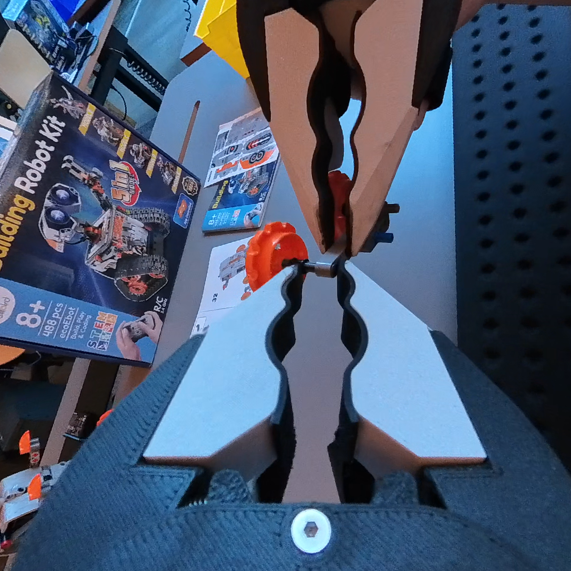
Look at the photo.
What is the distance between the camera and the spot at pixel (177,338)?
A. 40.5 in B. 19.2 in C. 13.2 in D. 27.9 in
B
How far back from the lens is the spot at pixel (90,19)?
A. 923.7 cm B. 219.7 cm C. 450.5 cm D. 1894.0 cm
B
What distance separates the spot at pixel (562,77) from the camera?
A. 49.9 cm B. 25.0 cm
B
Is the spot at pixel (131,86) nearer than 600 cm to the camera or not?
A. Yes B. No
A
